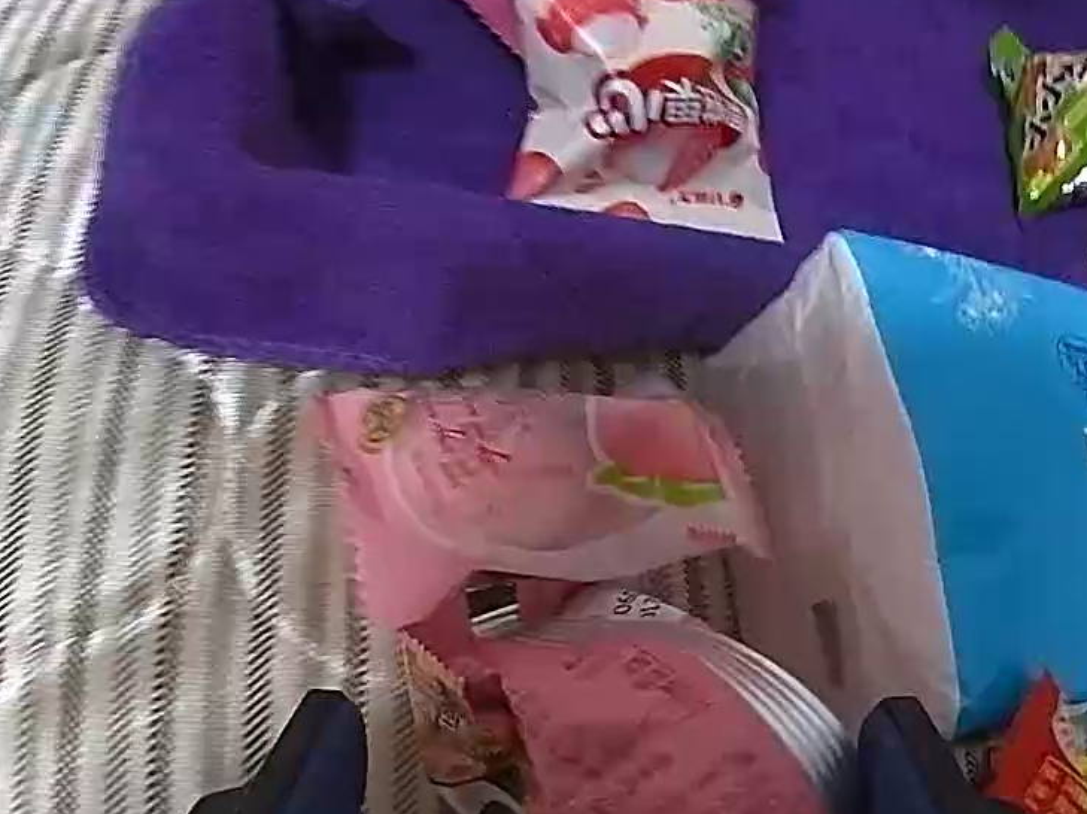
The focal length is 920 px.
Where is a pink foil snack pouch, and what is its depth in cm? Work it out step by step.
Position in the image: (457, 479)
Edges: (344, 514), (730, 438)
Apparent size = sqrt((730 - 344)^2 + (514 - 438)^2) = 393 px
True size ≈ 6.4 cm
Depth = focal length * true size / apparent size = 920 * 6.4 / 393 = 15.0 cm
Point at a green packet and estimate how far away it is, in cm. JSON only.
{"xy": [1078, 109], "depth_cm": 24.7}
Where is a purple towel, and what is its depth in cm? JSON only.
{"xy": [249, 96], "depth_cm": 14.3}
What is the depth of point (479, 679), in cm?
11.7
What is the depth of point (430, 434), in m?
0.14
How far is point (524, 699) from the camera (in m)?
0.11
